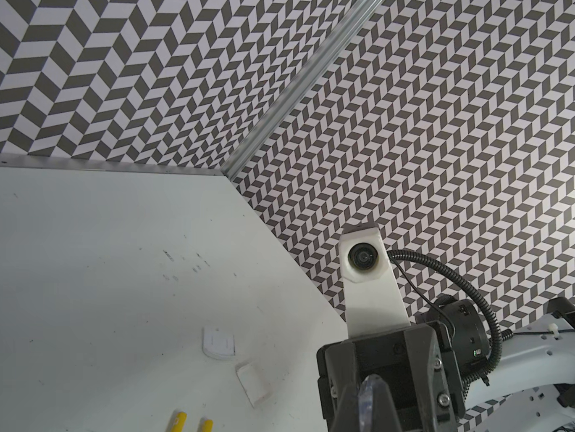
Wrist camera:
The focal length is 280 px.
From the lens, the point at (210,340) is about 424 mm away.
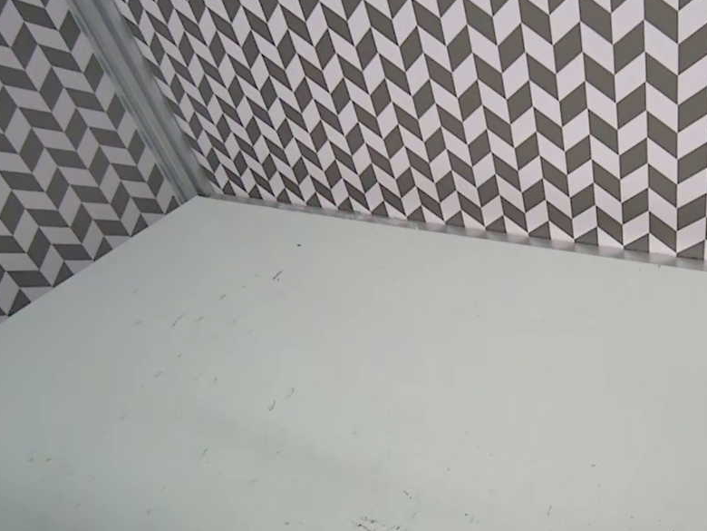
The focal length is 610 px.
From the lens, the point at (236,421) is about 482 mm away.
